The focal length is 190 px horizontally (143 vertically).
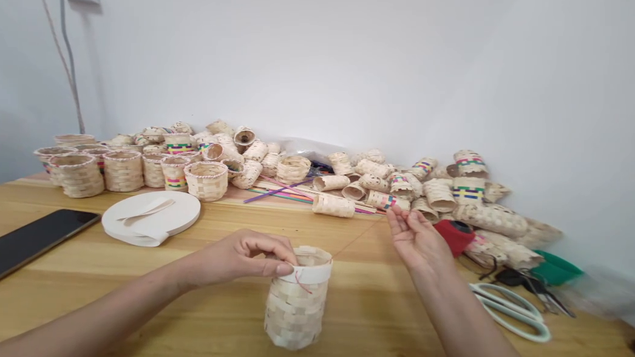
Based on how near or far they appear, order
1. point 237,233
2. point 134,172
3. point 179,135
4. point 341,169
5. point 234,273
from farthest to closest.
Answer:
point 341,169 > point 179,135 > point 134,172 > point 237,233 > point 234,273

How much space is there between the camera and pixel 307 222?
1.515ft

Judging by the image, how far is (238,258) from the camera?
7.64 inches

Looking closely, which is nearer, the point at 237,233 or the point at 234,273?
the point at 234,273

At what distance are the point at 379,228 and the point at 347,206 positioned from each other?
10.4 cm

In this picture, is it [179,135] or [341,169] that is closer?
[179,135]

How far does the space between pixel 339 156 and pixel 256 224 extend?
403 millimetres

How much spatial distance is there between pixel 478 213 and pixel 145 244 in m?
0.672

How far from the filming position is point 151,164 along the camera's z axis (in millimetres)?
397

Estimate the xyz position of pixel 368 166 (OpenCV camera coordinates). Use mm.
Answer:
(164, -55, 670)

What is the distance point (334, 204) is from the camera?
0.487m

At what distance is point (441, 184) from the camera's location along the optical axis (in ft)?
2.012

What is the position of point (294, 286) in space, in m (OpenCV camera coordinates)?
(-0.025, 0.148, 0.208)

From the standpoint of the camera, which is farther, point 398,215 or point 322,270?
point 398,215

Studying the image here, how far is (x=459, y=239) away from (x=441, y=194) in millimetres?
160

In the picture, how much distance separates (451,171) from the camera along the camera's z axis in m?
0.733

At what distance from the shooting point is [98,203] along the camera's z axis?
0.339m

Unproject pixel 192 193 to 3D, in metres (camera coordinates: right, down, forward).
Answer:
(-0.285, 0.046, 0.405)

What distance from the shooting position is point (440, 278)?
27.9 cm

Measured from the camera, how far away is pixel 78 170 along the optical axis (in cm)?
29.8

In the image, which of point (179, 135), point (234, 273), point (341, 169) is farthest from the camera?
point (341, 169)

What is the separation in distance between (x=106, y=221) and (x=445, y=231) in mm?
659

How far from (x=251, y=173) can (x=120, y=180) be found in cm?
29.9
